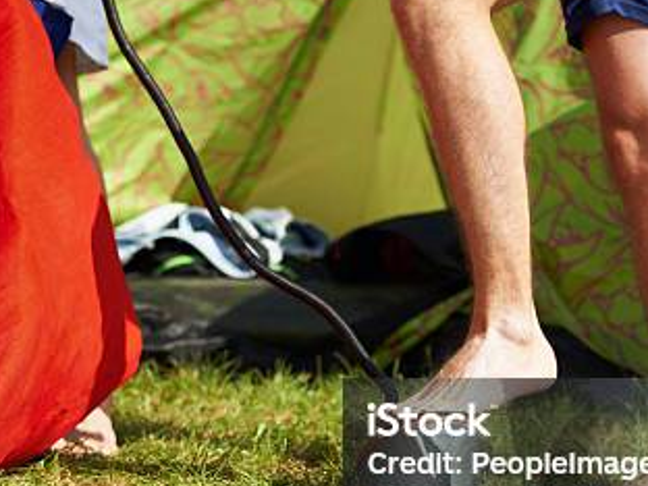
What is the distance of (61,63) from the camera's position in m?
4.87

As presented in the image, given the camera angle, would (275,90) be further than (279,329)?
Yes

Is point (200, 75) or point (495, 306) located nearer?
point (495, 306)

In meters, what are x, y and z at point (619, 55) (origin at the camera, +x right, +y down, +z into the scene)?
(0.38, -0.24, 4.14)

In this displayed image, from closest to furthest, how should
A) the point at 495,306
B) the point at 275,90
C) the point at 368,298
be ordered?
the point at 495,306 → the point at 368,298 → the point at 275,90

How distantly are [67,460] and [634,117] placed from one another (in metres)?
0.98

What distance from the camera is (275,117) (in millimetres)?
7834

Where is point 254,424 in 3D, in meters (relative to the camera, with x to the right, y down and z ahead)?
(-0.11, 0.29, 5.13)

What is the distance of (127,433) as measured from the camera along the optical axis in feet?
16.5

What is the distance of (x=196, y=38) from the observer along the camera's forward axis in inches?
298

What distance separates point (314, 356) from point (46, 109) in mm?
2032

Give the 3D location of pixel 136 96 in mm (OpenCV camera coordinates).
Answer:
(-451, -351, 7602)

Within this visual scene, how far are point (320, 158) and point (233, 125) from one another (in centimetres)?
92

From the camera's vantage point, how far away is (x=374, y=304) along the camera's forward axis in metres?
6.46

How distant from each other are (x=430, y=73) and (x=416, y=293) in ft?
8.84

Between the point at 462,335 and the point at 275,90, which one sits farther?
the point at 275,90

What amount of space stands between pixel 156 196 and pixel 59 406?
11.4 ft

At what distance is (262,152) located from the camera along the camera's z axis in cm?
791

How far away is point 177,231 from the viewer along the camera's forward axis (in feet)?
23.7

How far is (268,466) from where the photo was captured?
4.49 meters

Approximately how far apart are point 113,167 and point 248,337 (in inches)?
53.3

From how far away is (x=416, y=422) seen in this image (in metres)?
3.67

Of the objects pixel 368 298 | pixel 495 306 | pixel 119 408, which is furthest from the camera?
pixel 368 298
